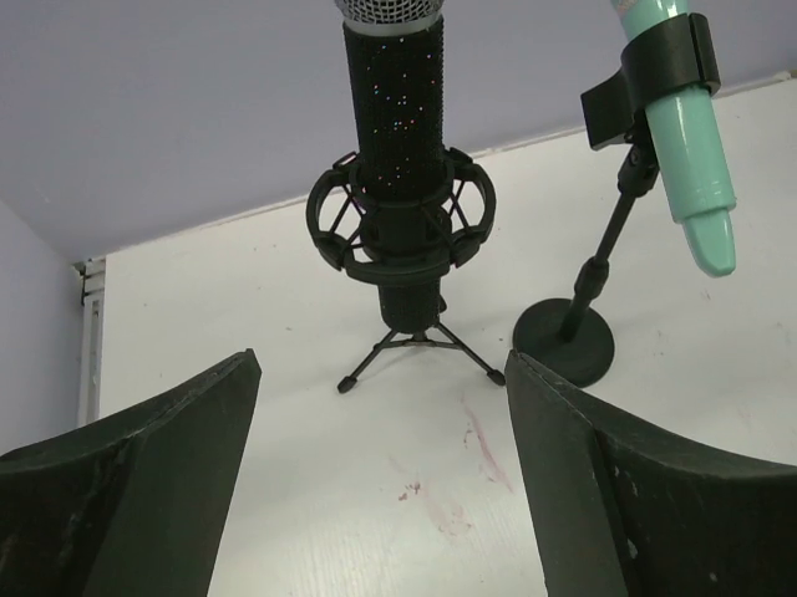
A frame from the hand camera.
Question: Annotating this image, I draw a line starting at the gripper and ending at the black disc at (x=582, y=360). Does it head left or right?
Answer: Right.

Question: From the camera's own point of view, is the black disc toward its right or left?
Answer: Right.

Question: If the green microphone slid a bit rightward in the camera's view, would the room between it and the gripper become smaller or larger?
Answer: Larger.

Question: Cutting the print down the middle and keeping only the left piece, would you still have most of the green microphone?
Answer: No.

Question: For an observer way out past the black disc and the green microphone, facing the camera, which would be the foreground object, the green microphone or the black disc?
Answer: The black disc.

